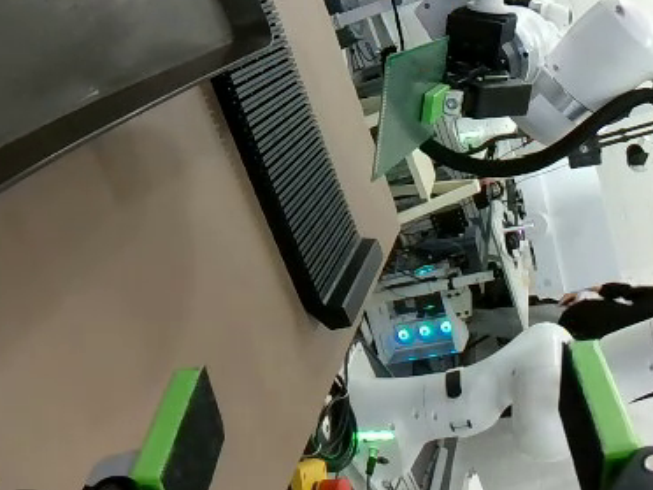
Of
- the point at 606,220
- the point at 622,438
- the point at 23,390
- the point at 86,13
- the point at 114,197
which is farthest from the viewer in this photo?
the point at 606,220

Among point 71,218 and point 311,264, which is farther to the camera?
point 311,264

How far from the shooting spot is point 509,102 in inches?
21.19

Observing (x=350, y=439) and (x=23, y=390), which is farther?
(x=350, y=439)

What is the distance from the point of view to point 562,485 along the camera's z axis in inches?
137.84

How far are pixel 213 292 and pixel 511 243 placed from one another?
2390 mm

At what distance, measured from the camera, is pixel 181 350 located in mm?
526

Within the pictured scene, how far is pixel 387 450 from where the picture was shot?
3.416ft

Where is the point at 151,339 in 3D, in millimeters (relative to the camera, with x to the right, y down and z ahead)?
(-140, 77, 495)

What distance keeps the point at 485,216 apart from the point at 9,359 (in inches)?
94.22

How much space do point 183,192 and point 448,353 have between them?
2745 millimetres

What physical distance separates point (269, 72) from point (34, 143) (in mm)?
410

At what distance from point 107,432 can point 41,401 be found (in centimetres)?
6.5

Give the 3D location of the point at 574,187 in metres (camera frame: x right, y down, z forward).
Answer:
(1.059, -0.237, 2.569)

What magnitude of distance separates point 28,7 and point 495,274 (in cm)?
263.1

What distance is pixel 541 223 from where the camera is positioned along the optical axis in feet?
8.94

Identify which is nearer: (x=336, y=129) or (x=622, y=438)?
(x=622, y=438)

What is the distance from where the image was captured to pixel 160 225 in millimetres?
534

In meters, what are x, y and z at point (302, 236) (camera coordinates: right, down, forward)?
(-0.027, -0.010, 0.729)

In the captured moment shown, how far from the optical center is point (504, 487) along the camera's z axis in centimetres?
367.2

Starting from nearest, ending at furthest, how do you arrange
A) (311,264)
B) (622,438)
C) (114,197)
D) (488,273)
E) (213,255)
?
(622,438)
(114,197)
(213,255)
(311,264)
(488,273)

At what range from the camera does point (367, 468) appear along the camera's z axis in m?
1.02

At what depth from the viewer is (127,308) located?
0.48 m
